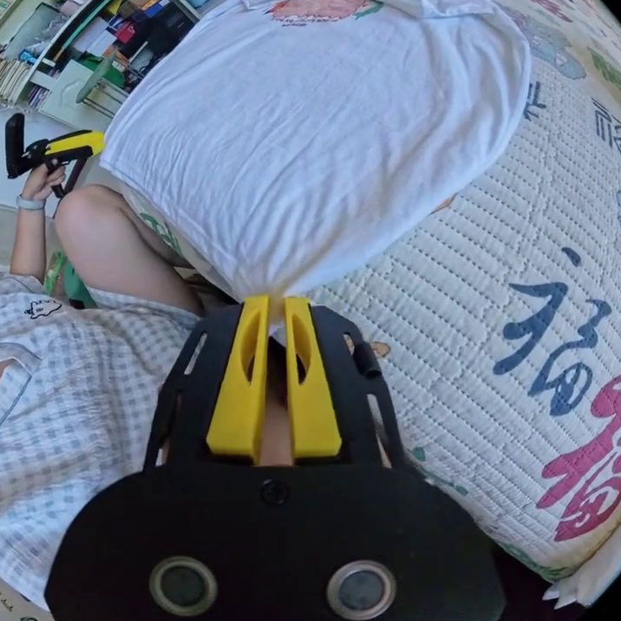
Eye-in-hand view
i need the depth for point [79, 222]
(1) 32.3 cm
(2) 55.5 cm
(1)
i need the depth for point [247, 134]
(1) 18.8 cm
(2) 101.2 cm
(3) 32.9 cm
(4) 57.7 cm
(1)
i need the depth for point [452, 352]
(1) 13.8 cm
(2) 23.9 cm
(1)
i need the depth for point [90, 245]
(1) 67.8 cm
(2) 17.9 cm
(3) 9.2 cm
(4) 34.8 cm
(4)
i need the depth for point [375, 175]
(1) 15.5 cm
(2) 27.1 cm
(1)
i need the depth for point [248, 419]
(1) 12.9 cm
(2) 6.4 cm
(2)
